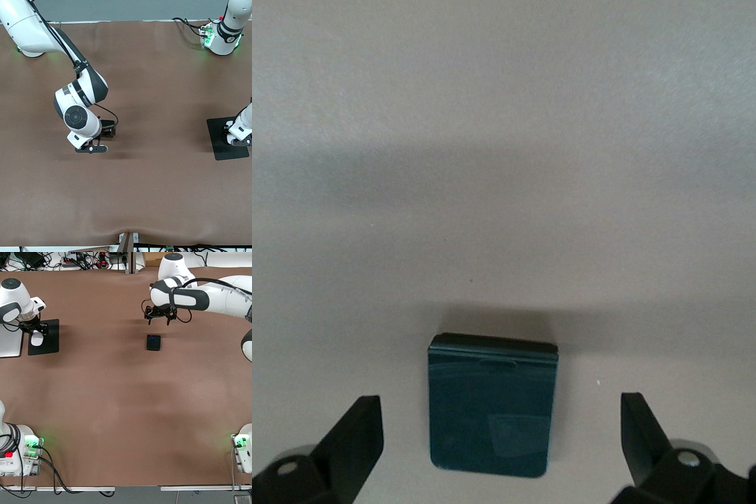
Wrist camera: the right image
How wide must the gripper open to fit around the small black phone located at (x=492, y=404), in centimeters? 6.8 cm
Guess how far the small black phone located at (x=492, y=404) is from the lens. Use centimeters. 22.3 cm
